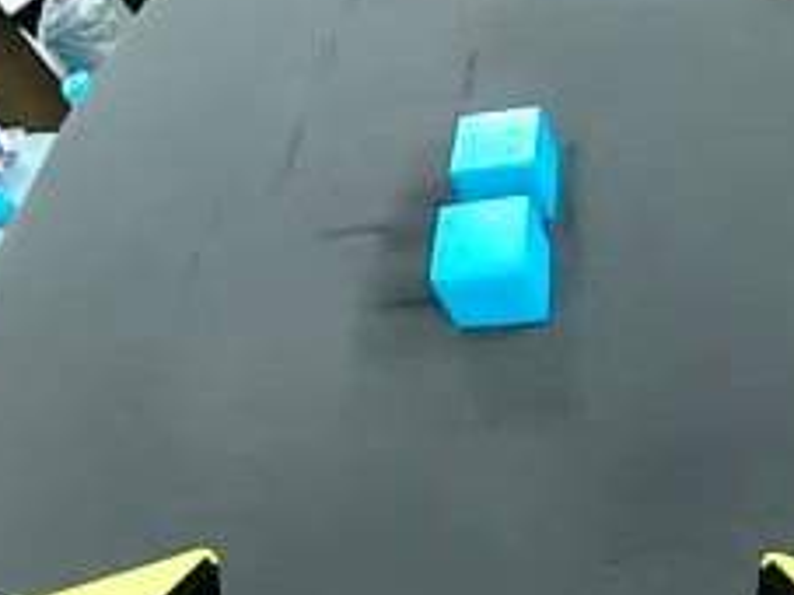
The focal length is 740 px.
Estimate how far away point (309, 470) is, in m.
0.231
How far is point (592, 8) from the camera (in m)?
0.326
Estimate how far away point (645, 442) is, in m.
0.203
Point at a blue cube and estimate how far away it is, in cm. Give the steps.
Pixel: (494, 253)
Opposite edges: (491, 201), (491, 327)
Size in pixels = 327 - 201 = 126 px
Real size ≈ 4.0 cm
Distance = focal length * real size / size in pixels = 740 * 4.0 / 126 = 23.5 cm
